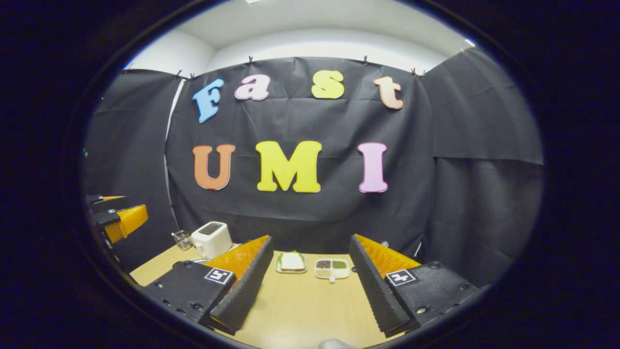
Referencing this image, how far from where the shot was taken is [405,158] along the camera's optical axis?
0.810 m

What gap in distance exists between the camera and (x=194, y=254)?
1.716 feet

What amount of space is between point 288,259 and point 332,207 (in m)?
0.389

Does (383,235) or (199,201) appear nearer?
(199,201)

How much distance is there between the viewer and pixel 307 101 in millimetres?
819

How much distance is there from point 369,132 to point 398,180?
360 mm

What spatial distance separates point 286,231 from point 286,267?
0.295 m

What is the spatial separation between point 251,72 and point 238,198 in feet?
3.149

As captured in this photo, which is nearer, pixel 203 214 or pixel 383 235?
pixel 203 214

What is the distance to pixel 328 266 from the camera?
613 mm

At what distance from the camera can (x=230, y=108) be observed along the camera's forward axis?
0.777 metres

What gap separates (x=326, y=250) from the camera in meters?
0.862

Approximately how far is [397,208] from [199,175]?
1.210m

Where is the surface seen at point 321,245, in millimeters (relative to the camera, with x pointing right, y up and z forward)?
(62, -456, 859)

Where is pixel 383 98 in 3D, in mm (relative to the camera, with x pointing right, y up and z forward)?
(466, 585, 803)

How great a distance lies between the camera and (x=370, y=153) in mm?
809

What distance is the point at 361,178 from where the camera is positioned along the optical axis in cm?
82.2

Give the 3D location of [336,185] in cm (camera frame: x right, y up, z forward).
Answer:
(13.4, -4.7, 83.1)

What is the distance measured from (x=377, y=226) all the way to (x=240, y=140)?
991 millimetres

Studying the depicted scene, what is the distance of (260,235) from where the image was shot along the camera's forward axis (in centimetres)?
83.5
